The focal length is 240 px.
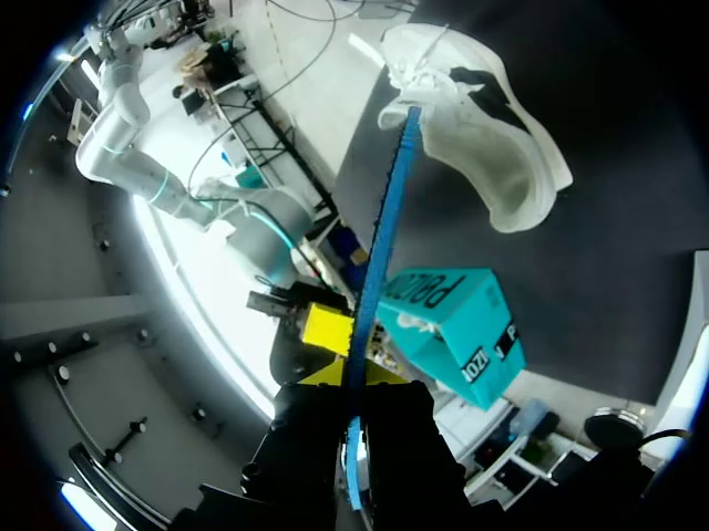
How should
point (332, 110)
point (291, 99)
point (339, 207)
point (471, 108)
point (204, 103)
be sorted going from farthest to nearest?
point (204, 103) > point (291, 99) > point (332, 110) > point (339, 207) > point (471, 108)

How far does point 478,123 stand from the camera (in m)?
0.147

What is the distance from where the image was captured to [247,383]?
264.9 cm

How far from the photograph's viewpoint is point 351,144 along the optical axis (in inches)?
20.81

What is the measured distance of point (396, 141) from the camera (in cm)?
39.2

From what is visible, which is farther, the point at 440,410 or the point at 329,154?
the point at 440,410

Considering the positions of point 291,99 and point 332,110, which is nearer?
point 332,110

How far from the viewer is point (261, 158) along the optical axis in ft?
9.792

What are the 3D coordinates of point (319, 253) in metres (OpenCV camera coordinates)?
(-0.395, -0.194, 2.570)

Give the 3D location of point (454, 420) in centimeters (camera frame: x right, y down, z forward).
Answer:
(131.5, 198.1, 243.3)

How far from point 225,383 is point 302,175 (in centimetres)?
313.9

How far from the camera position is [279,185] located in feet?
10.064

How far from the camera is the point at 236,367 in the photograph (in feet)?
8.737

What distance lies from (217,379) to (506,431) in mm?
3695

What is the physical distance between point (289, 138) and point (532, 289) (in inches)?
140.89

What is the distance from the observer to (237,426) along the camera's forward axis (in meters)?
2.421

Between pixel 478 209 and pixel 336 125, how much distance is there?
2.028 metres

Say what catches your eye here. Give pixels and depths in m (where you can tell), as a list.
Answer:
- edge-on insole (384, 210)
- white shoe (487, 123): 0.145 m
